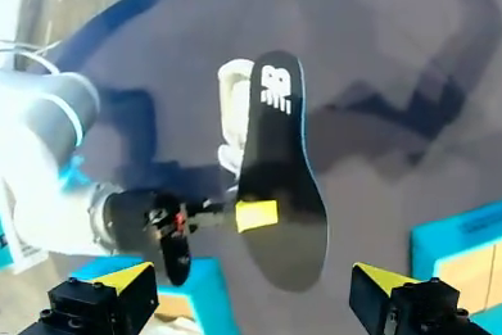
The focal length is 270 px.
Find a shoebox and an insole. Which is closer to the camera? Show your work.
Shoebox: at (200, 300), depth ≈ 44.9 cm
Insole: at (286, 249), depth ≈ 26.2 cm
Depths: 26.2 < 44.9
Closer: insole
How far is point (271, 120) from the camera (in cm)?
26.9
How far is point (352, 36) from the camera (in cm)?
43.1
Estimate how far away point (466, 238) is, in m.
0.34
